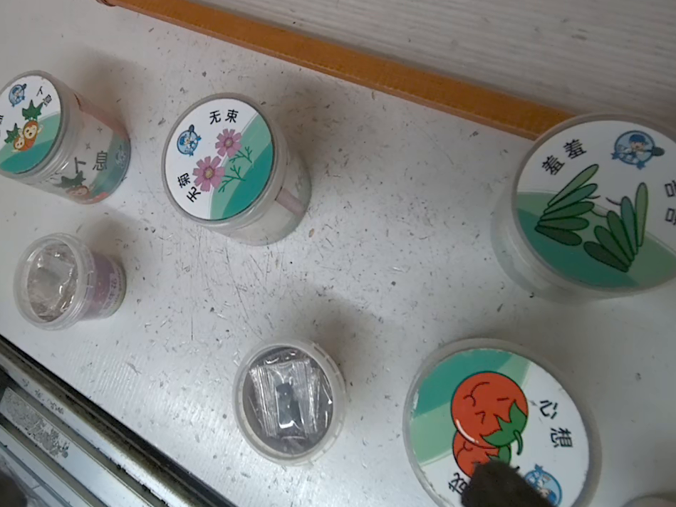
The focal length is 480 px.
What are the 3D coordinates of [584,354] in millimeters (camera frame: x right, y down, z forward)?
(141, 55, 332)

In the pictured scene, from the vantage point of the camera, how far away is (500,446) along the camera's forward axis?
25.0 cm

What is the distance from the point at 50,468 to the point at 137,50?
364 mm

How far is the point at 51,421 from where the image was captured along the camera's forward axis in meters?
0.384

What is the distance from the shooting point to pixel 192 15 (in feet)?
1.286

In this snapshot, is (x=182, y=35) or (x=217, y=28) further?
(x=182, y=35)

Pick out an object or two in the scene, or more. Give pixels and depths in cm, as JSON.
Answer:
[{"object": "tomato-label jar", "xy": [500, 421], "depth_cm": 25.2}]

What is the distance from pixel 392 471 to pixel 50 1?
525 mm

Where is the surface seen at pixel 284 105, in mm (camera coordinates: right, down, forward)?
(-46, -114, 387)

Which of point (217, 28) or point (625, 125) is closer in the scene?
point (625, 125)

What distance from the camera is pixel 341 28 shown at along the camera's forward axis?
38.8cm

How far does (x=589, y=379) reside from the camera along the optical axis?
33.0 centimetres

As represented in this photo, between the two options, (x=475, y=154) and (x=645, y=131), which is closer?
(x=645, y=131)

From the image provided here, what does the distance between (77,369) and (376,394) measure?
0.255 metres

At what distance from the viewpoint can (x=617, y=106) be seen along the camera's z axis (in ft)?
1.140

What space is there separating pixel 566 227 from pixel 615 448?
140 millimetres

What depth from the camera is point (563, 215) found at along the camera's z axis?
26.1 cm

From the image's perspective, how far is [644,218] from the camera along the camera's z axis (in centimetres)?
25.6
